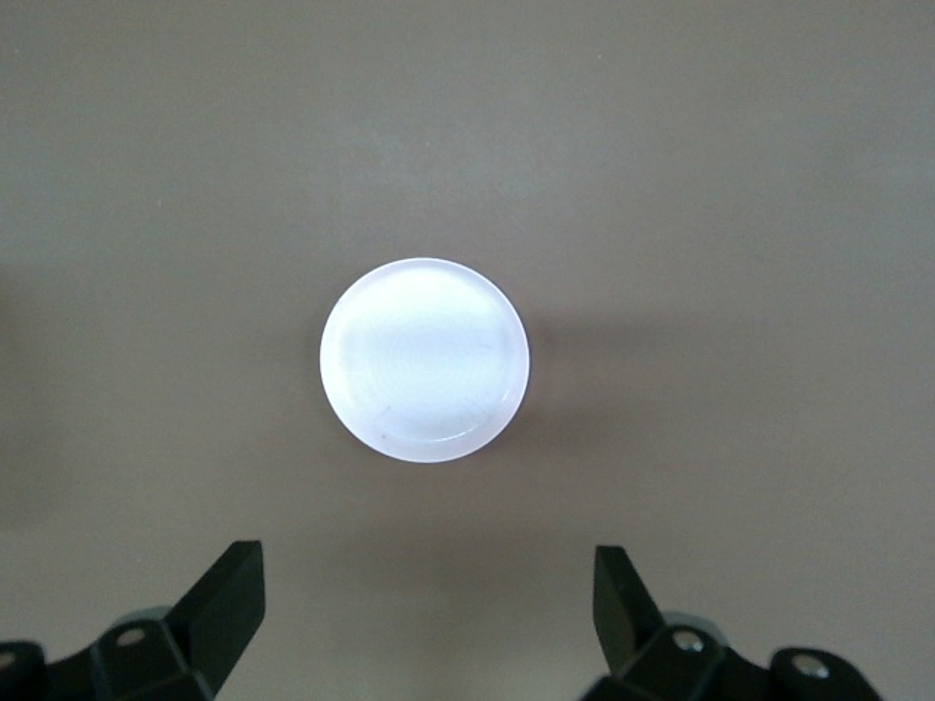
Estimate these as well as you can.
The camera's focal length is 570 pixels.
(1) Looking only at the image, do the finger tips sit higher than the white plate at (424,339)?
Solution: No.
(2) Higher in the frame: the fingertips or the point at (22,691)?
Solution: The fingertips.
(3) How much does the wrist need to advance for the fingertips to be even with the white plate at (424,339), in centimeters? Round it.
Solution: Approx. 35 cm.
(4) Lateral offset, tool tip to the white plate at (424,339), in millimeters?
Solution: Left 28 mm.
